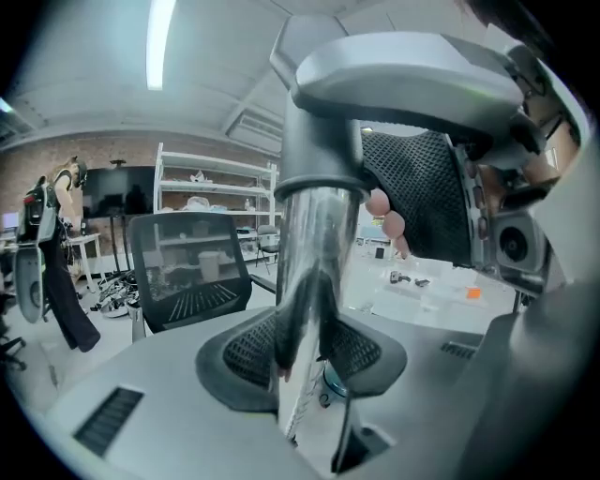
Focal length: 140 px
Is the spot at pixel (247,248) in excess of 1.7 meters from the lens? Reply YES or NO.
YES

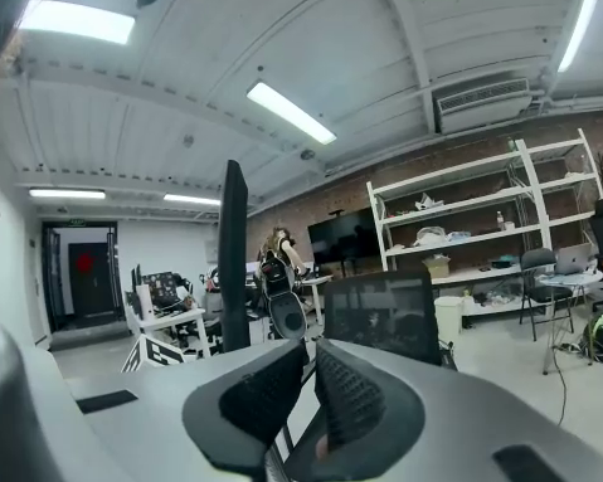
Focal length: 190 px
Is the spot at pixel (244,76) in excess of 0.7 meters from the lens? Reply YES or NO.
YES

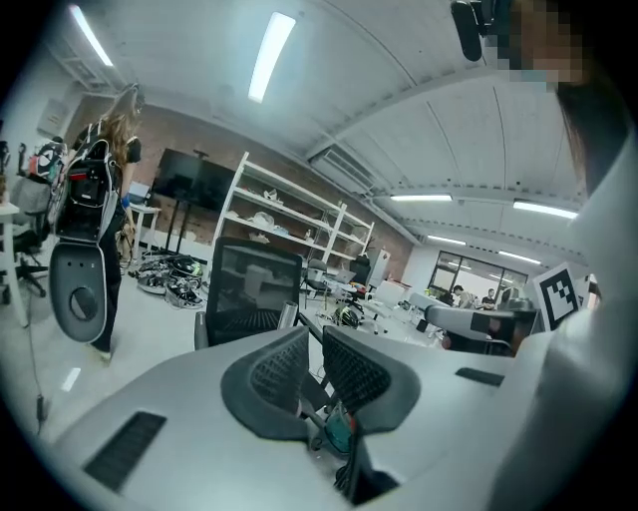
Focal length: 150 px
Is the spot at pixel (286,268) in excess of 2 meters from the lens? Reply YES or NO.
NO

